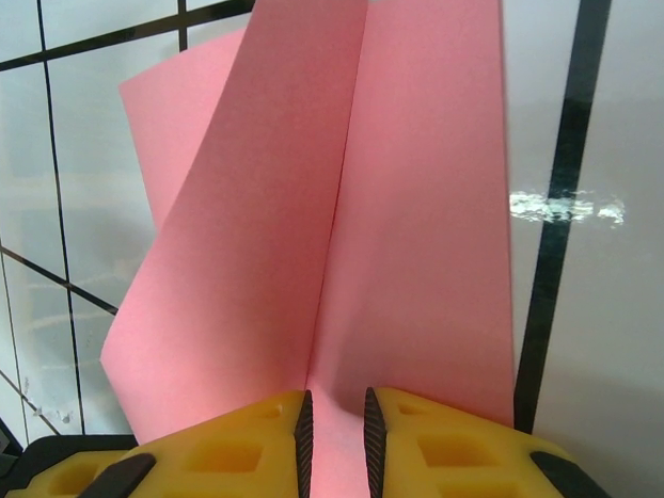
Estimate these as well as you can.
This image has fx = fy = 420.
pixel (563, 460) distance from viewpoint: 2.4 inches.
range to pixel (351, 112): 3.4 inches.
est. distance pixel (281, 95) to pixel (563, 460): 3.2 inches.
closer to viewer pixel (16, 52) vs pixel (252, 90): Pixel (252, 90).
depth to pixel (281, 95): 3.4 inches.
